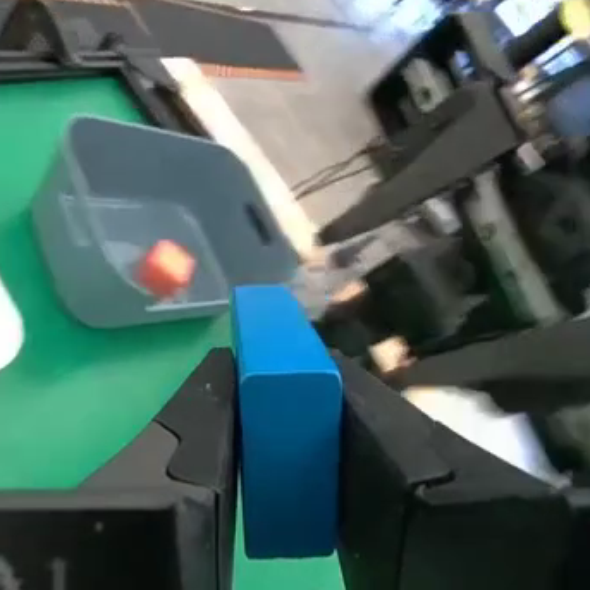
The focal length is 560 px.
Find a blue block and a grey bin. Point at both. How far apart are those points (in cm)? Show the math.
Blue block: pixel (284, 422), depth ≈ 7.5 cm
Grey bin: pixel (183, 196), depth ≈ 50.5 cm
Difference in the image plane ≈ 10.7 cm
Depth difference = 50.5 - 7.5 = 43.0 cm
Total distance = √(difference in the image plane² + depth difference²) = √(10.7² + 43.0²) = 44.3 cm
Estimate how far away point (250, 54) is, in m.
3.016
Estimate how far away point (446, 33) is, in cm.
23.0
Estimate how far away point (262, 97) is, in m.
2.844
